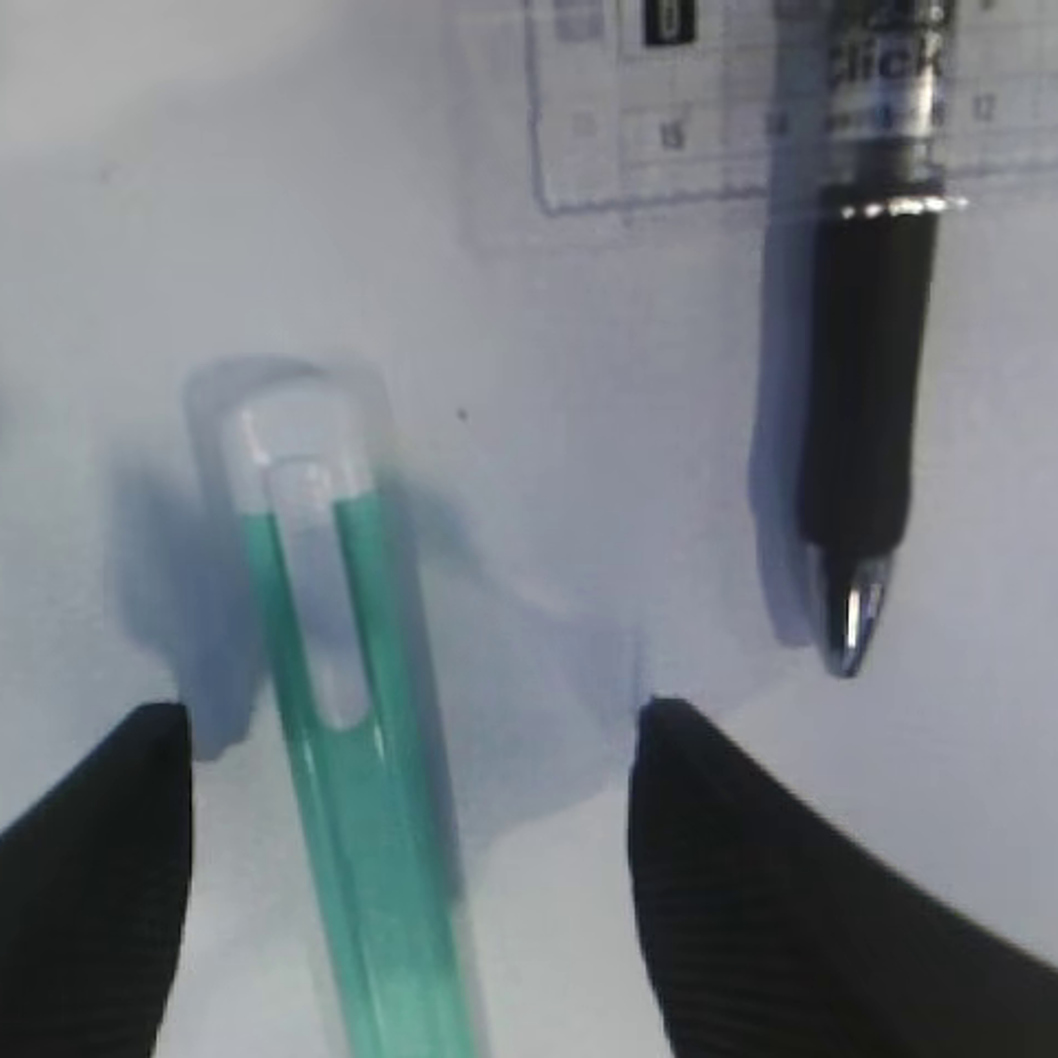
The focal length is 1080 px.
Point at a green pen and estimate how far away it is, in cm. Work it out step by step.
Pixel: (294, 441)
Opposite edges: (284, 739), (416, 712)
Apparent size = √((416 − 284)² + (739 − 712)²) = 135 px
True size ≈ 1.5 cm
Depth = focal length × true size ÷ apparent size = 1080 × 1.5 ÷ 135 = 12.0 cm
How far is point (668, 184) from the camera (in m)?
0.12
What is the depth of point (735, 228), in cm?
11.6
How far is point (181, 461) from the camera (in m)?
0.12
